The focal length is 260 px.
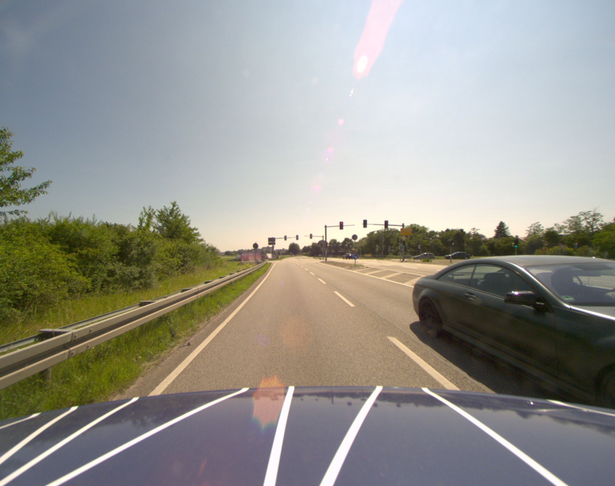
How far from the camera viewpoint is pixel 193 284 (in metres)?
13.6

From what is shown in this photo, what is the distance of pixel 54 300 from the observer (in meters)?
6.25

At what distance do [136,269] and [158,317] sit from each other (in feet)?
26.6

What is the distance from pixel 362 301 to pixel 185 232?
2079cm

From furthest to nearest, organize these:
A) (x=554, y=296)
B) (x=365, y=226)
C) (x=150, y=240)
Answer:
(x=365, y=226), (x=150, y=240), (x=554, y=296)

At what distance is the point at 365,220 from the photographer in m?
44.8

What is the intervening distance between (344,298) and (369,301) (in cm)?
107

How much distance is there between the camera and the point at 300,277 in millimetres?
18702

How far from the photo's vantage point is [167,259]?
1604cm

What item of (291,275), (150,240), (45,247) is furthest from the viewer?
(291,275)

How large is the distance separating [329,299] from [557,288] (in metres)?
6.24

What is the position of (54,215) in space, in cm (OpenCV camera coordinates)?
(-1061, -115, 1033)

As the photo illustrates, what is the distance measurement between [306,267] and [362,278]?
14.0 metres

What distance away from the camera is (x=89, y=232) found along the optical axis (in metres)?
9.43

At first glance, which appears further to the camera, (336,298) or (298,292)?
(298,292)

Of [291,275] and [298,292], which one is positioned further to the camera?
[291,275]

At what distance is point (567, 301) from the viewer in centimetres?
349

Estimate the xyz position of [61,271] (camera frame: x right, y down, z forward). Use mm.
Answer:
(-6906, 808, 6829)

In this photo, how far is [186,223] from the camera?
25.1 m

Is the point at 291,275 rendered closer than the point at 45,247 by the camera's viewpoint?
No

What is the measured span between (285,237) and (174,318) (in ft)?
219

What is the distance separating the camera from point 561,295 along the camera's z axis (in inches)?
150

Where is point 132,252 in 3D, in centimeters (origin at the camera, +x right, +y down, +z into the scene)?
(-815, 44, 1153)
